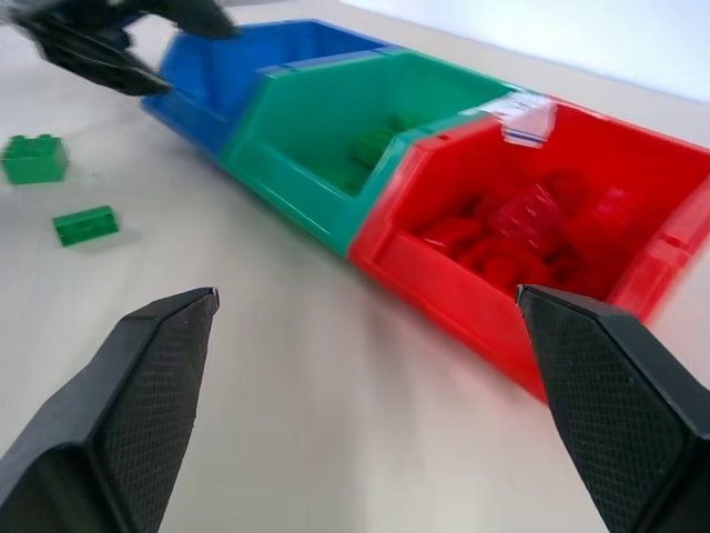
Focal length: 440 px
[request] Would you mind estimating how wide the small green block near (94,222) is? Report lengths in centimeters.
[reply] Close to 1.7 cm.
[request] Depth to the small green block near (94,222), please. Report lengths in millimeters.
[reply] Roughly 256 mm.
